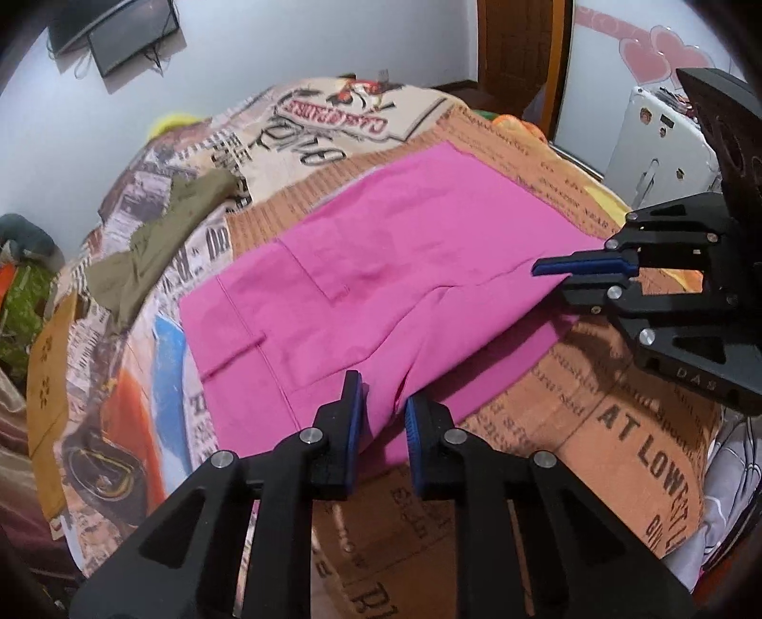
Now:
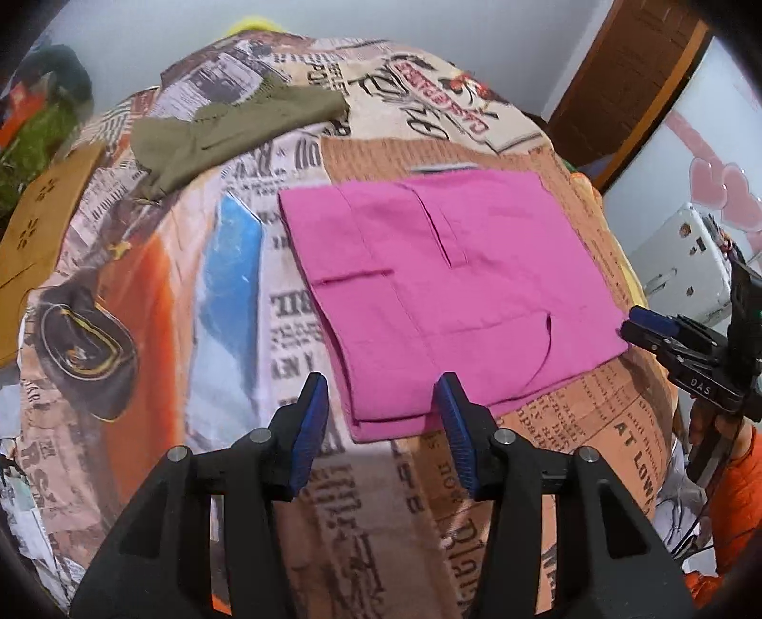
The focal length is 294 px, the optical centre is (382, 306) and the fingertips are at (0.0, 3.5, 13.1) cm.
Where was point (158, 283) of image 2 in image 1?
[137, 407]
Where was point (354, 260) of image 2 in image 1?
[232, 343]
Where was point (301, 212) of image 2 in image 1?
[191, 315]
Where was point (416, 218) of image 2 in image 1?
[286, 269]
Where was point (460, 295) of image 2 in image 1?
[339, 333]
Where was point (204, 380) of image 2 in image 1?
[170, 482]
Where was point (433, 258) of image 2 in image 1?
[313, 301]
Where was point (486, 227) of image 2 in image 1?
[383, 233]
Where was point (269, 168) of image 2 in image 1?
[189, 271]
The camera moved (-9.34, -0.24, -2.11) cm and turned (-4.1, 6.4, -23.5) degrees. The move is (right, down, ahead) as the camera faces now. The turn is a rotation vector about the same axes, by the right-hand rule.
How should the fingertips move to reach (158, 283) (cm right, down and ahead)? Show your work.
Same point in image 1: (137, 407)
Lens distortion: too large to triangulate
Estimated depth ≈ 19.9 cm
Right of the camera ≈ -19.5 cm
Down from the camera ≈ -2.1 cm
Offset = (right, down, depth) − fingertips = (-19.5, -2.1, 19.9) − (0.0, 3.5, 13.1) = (-19.5, -5.6, 6.8) cm
Would closing now pinch that exact spot? no
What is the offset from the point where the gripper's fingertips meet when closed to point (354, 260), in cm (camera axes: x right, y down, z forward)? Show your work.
Same point in image 1: (232, 343)
Lens distortion: too large to triangulate
Estimated depth ≈ 17.2 cm
Right of the camera = (x − centre x) × depth / focal length = (354 − 382) × 17.2 / 294 = -1.6 cm
Down from the camera = (y − centre y) × depth / focal length = (260 − 306) × 17.2 / 294 = -2.7 cm
Offset = (right, down, depth) − fingertips = (-1.6, -2.7, 17.2) − (0.0, 3.5, 13.1) = (-1.6, -6.2, 4.1) cm
Would closing now pinch that exact spot? no
